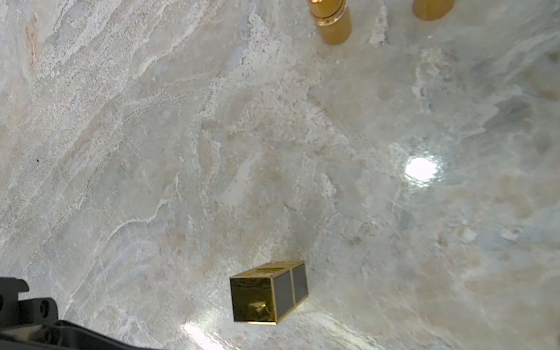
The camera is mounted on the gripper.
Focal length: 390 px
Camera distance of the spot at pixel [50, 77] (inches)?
13.5 in
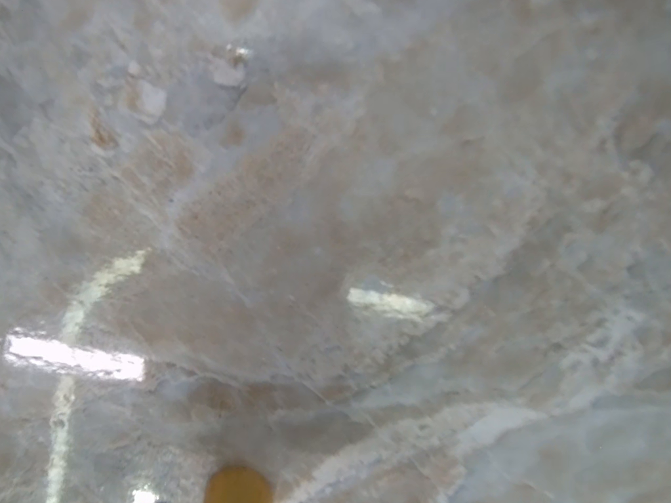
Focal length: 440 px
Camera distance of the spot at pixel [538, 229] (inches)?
4.2 in
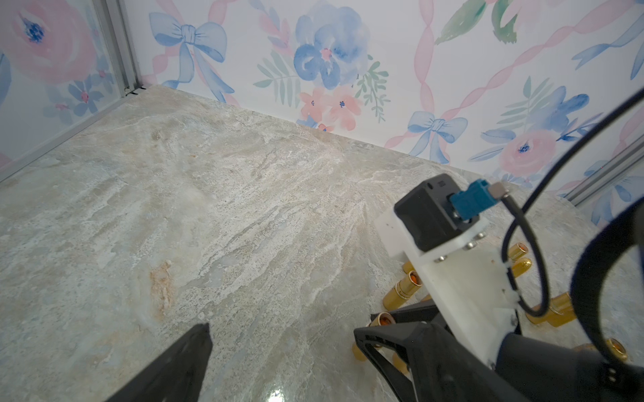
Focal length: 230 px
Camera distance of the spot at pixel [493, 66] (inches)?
18.5 in
